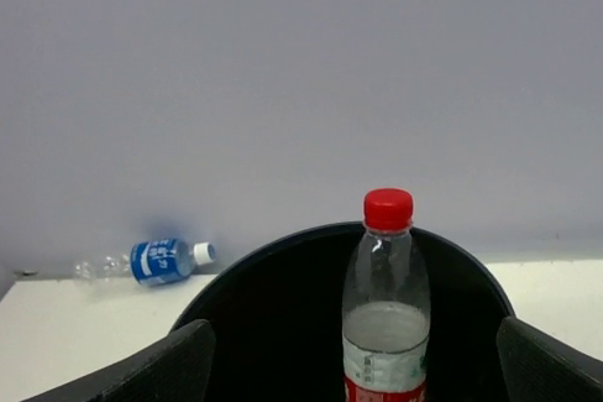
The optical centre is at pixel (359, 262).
Q1. Where would the blue label be in the camera's coordinate system (x right, y down, z forward)? Give x, y, z in cm.
A1. (-29.9, -0.3, 70.5)

